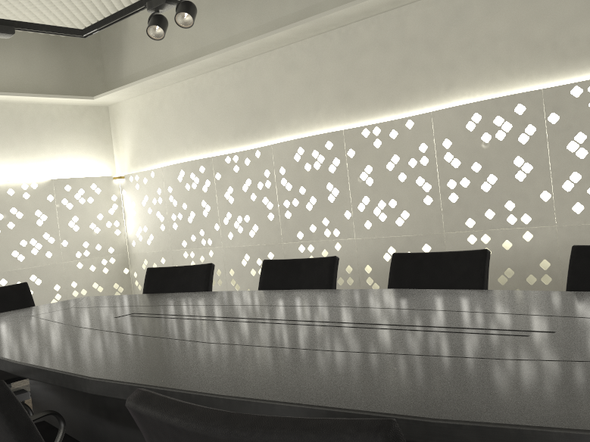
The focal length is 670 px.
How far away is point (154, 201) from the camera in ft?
17.7

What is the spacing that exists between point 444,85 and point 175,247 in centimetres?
251

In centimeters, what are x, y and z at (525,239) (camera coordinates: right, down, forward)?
(113, 9, 333)

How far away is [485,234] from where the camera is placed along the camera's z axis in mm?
3522

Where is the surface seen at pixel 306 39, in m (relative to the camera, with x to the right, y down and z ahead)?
(0.07, -1.13, 4.21)

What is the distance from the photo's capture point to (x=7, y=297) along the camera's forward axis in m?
3.34

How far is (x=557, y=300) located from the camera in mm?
1814

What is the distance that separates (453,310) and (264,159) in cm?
277

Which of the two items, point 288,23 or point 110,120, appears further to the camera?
point 110,120

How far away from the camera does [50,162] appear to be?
5.30m

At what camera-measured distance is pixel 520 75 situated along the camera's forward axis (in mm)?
3324

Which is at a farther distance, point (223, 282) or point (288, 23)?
point (223, 282)

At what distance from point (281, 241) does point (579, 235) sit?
190cm

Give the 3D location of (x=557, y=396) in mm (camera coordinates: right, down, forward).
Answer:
(394, 265, 1018)

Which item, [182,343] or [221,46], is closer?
[182,343]

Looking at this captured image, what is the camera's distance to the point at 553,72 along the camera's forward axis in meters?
3.22

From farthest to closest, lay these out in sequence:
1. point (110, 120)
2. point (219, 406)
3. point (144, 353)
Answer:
1. point (110, 120)
2. point (144, 353)
3. point (219, 406)

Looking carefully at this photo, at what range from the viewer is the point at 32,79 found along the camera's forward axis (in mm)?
5236

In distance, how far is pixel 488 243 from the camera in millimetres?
3459

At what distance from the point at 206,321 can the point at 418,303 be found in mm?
666

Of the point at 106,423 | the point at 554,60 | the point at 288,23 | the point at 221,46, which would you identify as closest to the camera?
the point at 106,423

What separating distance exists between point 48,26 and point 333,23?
1.58 meters

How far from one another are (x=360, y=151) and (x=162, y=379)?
107 inches
